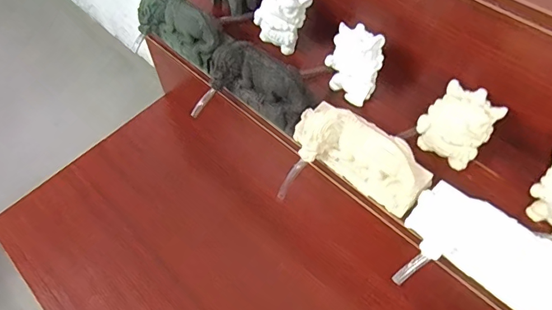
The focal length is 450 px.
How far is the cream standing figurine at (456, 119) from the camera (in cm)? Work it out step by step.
Opposite edges: (483, 88), (435, 153)
Real size ≈ 10.0 cm
Size in the image = sqrt((483 - 435)^2 + (153 - 88)^2) = 81 px
Depth = focal length * real size / size in the image = 450 * 10.0 / 81 = 55.6 cm
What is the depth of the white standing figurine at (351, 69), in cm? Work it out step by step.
Opposite edges: (380, 33), (351, 104)
Real size ≈ 10.5 cm
Size in the image = sqrt((380 - 351)^2 + (104 - 33)^2) = 77 px
Depth = focal length * real size / size in the image = 450 * 10.5 / 77 = 61.4 cm
